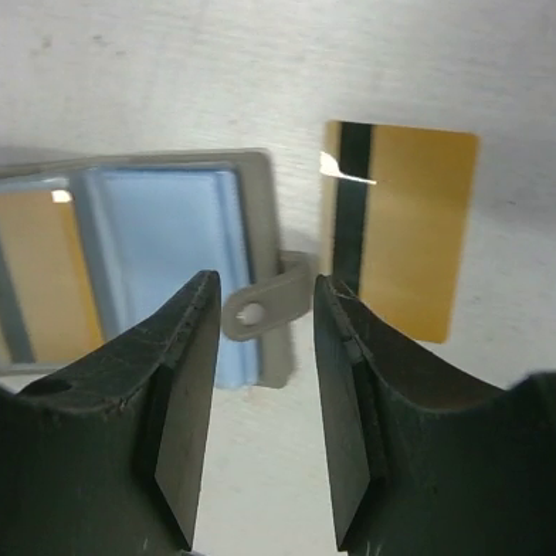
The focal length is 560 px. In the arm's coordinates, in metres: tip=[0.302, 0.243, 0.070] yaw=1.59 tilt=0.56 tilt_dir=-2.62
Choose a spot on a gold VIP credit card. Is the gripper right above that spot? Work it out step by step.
Gold VIP credit card: at (397, 183)
Where the gripper would land: (322, 196)
Offset right in the picture ≈ 0.028 m
Offset up in the picture ≈ 0.007 m
Picture right, in the arm's axes = (cos(yaw), sin(yaw)) = (cos(1.59), sin(1.59)) = (-0.019, 1.000)
Picture up, in the arm's axes = (-sin(yaw), cos(yaw)) = (-1.000, -0.019)
Move = offset right * picture right + offset up * picture up = 0.028 * (-0.019, 1.000) + 0.007 * (-1.000, -0.019) = (-0.008, 0.028) m
New position = tip + move = (0.302, 0.243) + (-0.008, 0.028) = (0.294, 0.271) m
Distance to move = sqrt((-0.008)^2 + 0.028^2) = 0.029 m
Lined up (within 0.02 m)? 0.029 >= 0.02, so no
